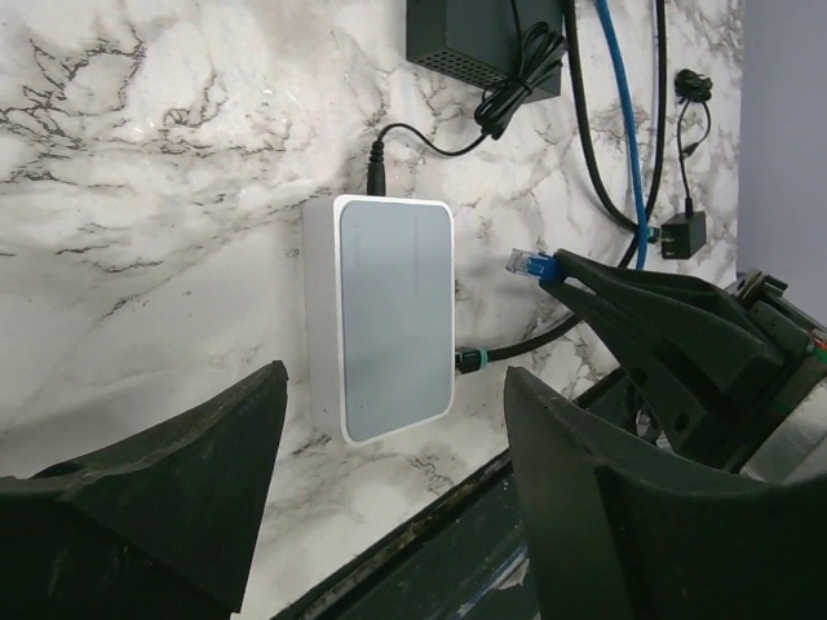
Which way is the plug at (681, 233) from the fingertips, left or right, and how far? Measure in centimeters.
Centering the tool tip on the plug at (681, 233) calls for a sideways translation of 25.2cm right.

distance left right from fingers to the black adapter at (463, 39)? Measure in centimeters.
With respect to the gripper tips, the lateral displacement of the black adapter at (463, 39) is 2.7cm right.

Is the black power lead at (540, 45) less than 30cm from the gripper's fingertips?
yes

